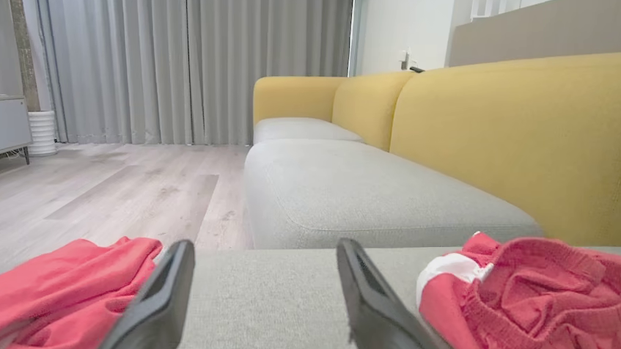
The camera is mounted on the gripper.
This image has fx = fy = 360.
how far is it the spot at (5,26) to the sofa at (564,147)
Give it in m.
3.710
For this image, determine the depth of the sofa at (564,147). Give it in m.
0.823
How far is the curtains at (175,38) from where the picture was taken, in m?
3.435
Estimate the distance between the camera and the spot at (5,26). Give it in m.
2.701
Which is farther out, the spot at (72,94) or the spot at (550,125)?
spot at (72,94)
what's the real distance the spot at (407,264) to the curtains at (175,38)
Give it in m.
3.586
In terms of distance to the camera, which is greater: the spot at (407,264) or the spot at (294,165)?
spot at (294,165)
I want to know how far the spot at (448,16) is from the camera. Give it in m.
1.948
